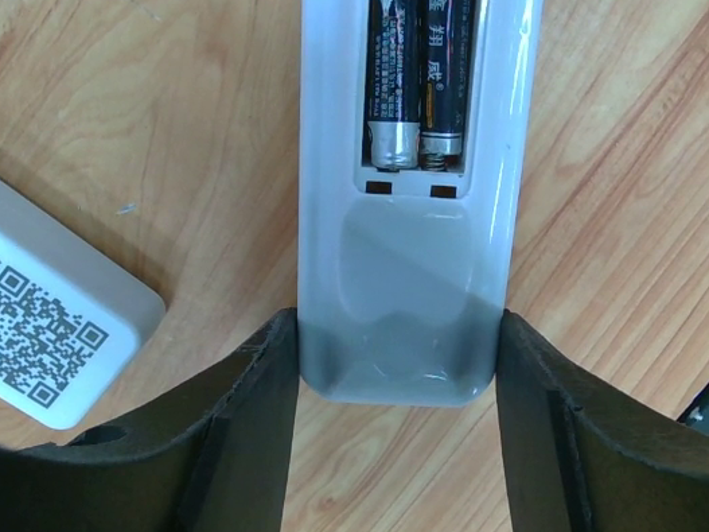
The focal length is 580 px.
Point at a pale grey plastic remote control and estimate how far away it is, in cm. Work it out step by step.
Location: (404, 263)
Opposite edges: (298, 163), (522, 167)
Span in the image = √((522 - 298)² + (167 - 163)²) = 224 px
Real span ≈ 4.7 cm
Depth = focal length · real span / span in the image = 580 · 4.7 / 224 = 12.2 cm
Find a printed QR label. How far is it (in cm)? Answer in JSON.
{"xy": [30, 334], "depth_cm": 12.7}
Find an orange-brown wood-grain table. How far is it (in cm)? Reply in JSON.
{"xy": [698, 128], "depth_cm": 14.4}
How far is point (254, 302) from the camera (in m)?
0.150
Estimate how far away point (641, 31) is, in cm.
13.6
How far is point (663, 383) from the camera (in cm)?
16.6
